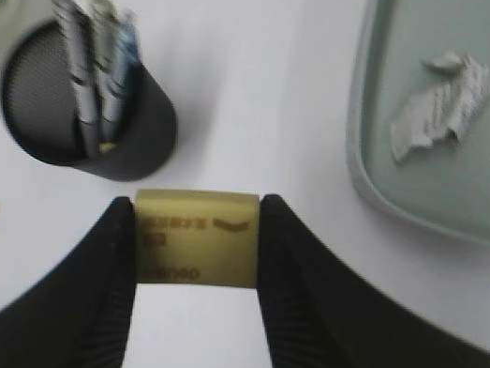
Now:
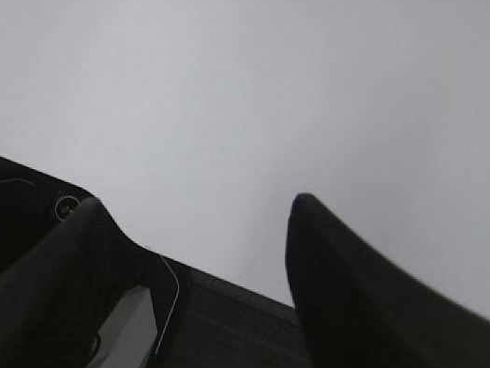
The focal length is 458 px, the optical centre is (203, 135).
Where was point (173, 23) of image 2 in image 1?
out of view
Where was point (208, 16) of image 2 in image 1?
out of view
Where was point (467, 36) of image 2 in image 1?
out of view
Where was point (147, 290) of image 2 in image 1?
out of view
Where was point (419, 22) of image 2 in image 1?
out of view
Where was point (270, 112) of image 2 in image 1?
out of view
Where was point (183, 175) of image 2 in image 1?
out of view
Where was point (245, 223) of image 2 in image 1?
out of view
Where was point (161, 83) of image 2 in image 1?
out of view
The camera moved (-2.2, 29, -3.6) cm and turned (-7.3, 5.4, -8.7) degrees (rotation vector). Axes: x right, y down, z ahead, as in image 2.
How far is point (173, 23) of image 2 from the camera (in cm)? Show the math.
Match in image 1: out of view, so can't triangulate
Estimated depth: about 34.3 cm
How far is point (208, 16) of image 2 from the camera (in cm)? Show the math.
Match in image 1: out of view, so can't triangulate
Estimated depth: about 34.3 cm
